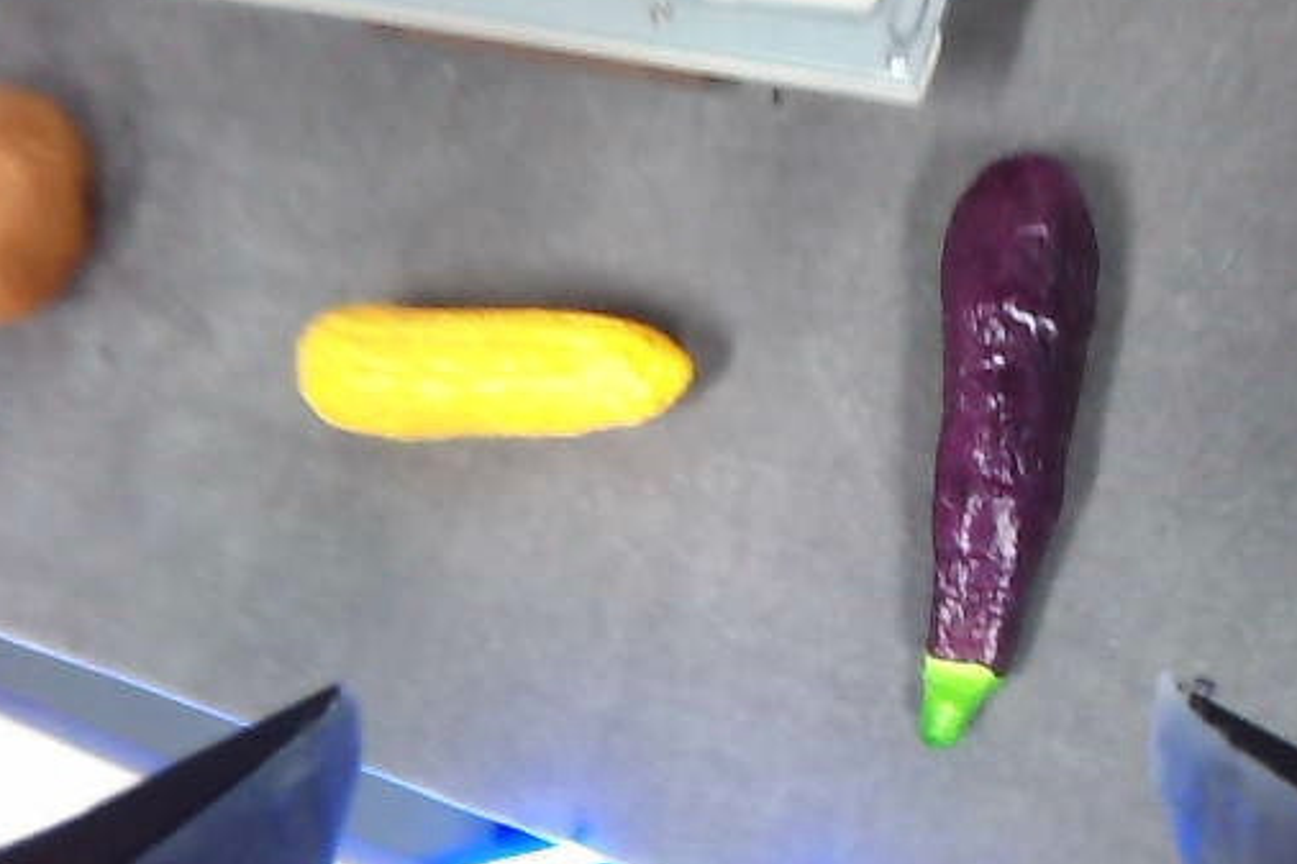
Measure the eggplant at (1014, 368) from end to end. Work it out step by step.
Physical size: about 15.0 cm
Edges: (999, 686), (1025, 153)
Apparent size = sqrt((1025 - 999)^2 + (686 - 153)^2) = 534 px
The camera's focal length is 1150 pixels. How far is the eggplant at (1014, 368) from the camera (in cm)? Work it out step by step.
Depth = focal length * physical size / apparent size = 1150 * 15.0 / 534 = 32.3 cm
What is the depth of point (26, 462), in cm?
45.5
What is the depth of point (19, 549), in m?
0.45
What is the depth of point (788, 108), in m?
0.38
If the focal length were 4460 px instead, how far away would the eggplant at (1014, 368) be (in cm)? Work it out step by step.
Depth = focal length * physical size / apparent size = 4460 * 15.0 / 534 = 125.3 cm
